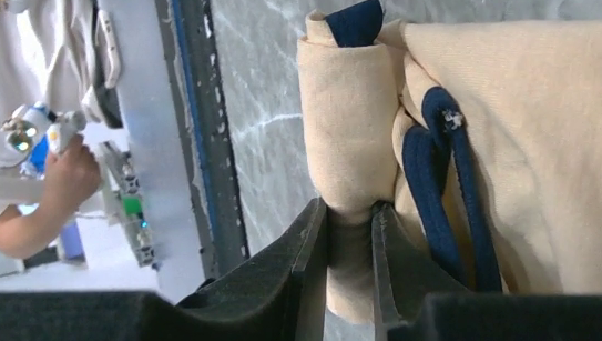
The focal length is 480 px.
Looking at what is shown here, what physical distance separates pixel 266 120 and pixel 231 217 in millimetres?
114

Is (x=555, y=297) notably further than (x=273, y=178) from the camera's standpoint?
No

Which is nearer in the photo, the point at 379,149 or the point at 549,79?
the point at 549,79

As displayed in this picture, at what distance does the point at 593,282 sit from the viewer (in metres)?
0.081

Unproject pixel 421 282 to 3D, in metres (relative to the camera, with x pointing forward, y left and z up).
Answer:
(0.082, -0.021, -0.019)

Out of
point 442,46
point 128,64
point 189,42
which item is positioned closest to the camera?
point 442,46

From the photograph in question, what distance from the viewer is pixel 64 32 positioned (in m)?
1.011

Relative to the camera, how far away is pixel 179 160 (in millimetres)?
443

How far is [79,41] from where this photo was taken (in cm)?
102.2

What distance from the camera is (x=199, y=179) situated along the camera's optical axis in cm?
37.8

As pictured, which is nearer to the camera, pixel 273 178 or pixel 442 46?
pixel 442 46

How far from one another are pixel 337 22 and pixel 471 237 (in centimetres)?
6.1

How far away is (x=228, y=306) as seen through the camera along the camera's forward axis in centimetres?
7.3

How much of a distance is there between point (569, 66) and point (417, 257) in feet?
0.152

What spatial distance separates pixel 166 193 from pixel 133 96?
15.0 cm

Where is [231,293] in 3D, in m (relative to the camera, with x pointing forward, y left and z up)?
(0.080, 0.011, -0.020)

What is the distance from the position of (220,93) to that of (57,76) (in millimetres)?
886

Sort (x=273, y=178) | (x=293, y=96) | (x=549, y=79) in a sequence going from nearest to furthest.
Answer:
(x=549, y=79) → (x=293, y=96) → (x=273, y=178)

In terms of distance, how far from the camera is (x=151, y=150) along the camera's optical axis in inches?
23.09

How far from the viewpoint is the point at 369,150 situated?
0.416 ft

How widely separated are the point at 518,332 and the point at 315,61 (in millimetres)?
102

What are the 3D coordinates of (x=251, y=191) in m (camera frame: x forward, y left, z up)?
(0.291, 0.028, -0.012)

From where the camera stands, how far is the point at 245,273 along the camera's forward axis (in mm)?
92
